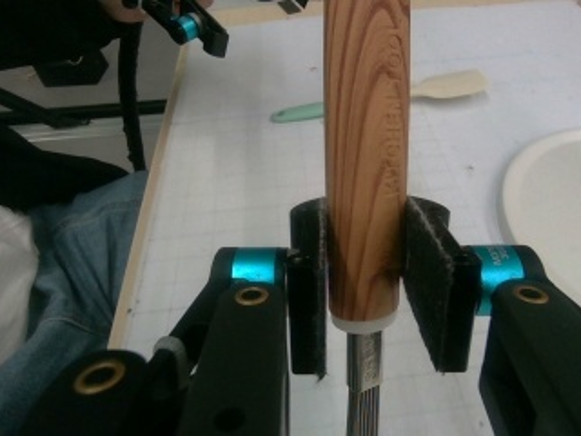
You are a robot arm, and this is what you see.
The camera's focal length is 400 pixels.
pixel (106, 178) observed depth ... 18 inches
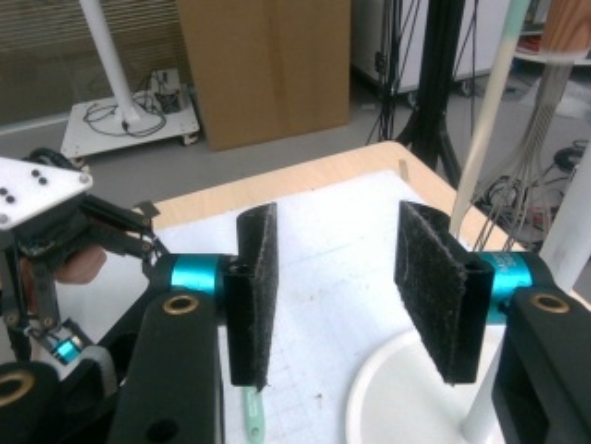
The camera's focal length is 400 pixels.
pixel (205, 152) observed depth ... 78 inches
